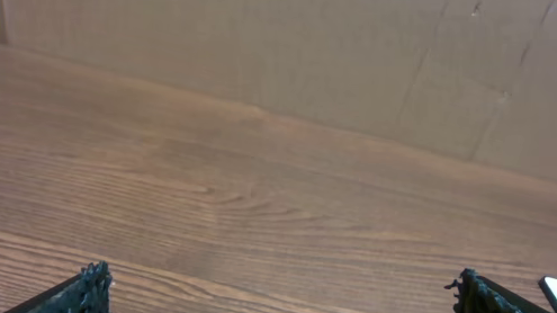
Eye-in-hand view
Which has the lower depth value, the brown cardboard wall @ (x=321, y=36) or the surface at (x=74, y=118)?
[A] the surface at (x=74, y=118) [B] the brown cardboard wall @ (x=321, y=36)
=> [A] the surface at (x=74, y=118)
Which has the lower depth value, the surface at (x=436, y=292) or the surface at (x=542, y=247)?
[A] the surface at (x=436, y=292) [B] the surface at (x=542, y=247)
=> [A] the surface at (x=436, y=292)
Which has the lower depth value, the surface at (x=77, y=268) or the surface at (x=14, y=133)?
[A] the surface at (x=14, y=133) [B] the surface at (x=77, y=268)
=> [B] the surface at (x=77, y=268)
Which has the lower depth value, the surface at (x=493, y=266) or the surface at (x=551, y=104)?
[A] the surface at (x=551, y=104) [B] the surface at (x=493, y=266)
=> [B] the surface at (x=493, y=266)
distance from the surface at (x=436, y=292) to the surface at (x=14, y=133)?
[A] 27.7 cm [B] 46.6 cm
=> [B] 46.6 cm
